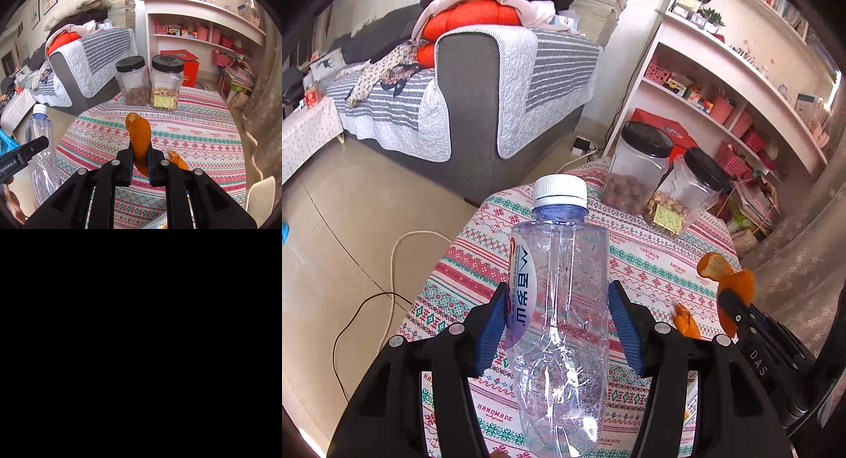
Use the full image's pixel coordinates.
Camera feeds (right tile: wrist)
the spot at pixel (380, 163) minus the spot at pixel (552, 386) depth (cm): 57.1
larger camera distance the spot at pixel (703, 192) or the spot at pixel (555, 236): spot at pixel (703, 192)
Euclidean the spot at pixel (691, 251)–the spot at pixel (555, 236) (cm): 40.0
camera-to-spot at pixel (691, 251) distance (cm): 39.3
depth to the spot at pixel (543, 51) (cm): 35.4
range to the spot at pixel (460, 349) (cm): 6.6
